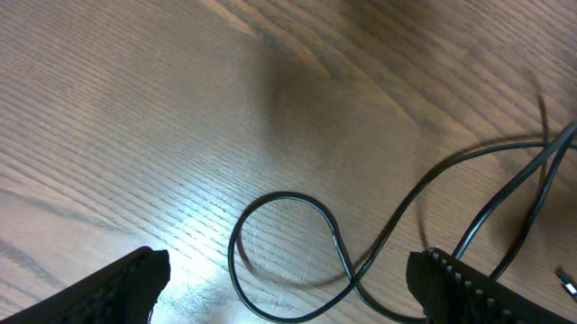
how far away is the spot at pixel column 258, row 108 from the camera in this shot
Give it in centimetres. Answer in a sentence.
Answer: In this image, the depth of the spot at pixel column 258, row 108 is roughly 22.6 centimetres.
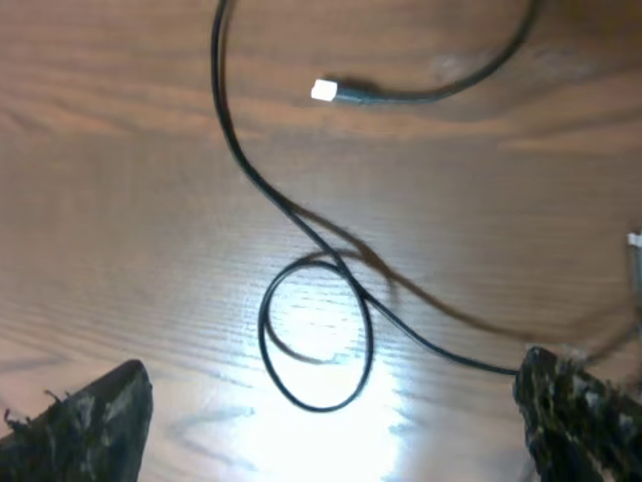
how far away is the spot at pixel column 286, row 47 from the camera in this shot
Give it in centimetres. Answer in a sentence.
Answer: In this image, the depth of the spot at pixel column 286, row 47 is roughly 26.8 centimetres.
